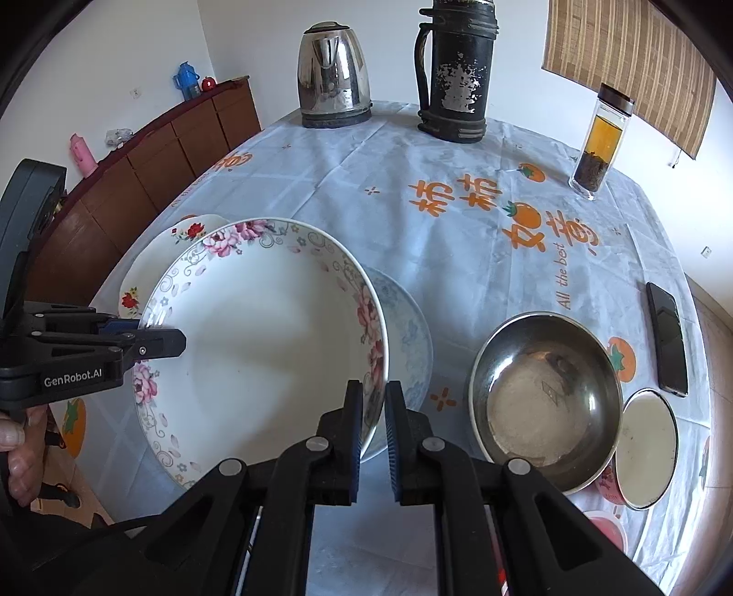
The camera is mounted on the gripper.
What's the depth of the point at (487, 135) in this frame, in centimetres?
46.8 cm

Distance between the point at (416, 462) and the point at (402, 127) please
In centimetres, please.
59.1 cm

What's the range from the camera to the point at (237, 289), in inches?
6.8 in

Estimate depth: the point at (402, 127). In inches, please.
18.8 in

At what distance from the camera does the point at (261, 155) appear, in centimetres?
44.7 cm

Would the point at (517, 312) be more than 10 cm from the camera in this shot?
yep

